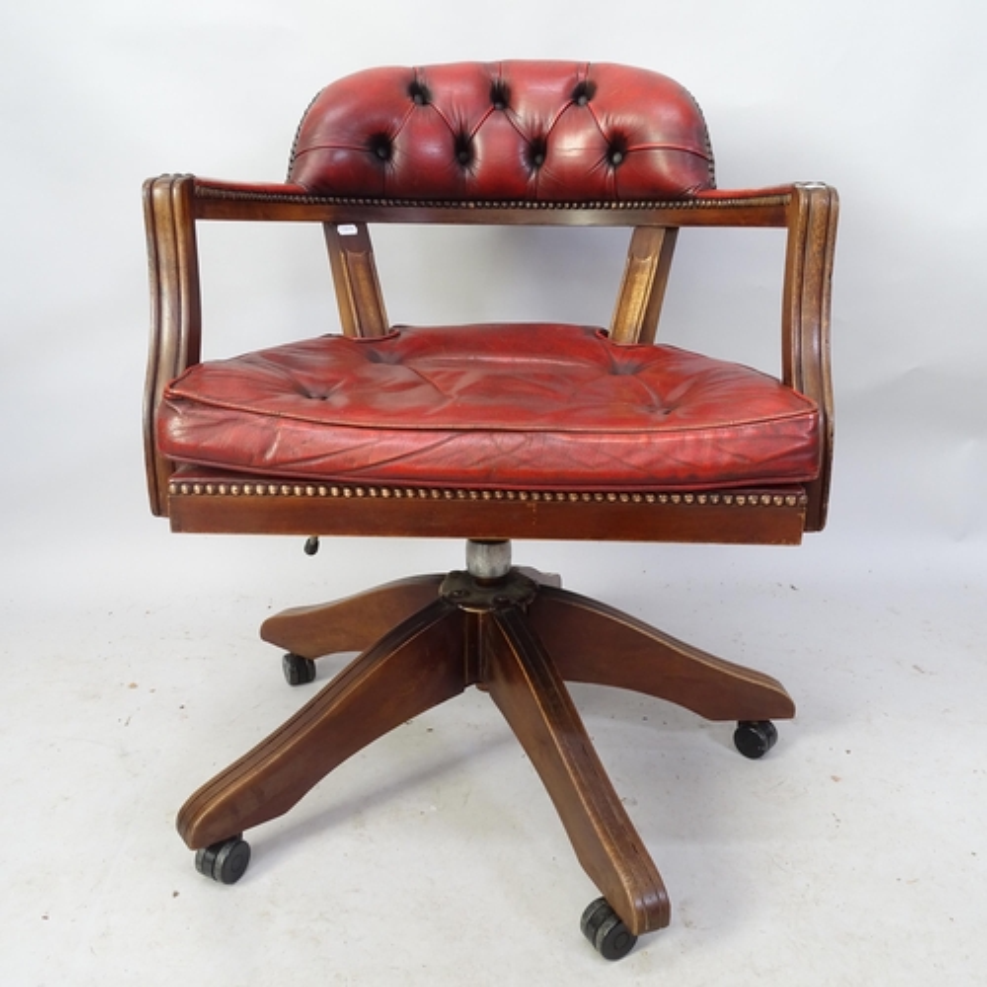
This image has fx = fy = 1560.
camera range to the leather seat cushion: 1.25 m.
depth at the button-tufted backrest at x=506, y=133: 1.66 m.
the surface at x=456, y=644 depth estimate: 1.49 m.
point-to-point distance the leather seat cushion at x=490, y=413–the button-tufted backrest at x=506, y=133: 0.52 m.
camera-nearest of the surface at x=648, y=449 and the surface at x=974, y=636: The surface at x=648, y=449.
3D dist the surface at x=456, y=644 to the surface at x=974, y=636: 0.69 m.
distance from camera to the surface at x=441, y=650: 1.48 m.
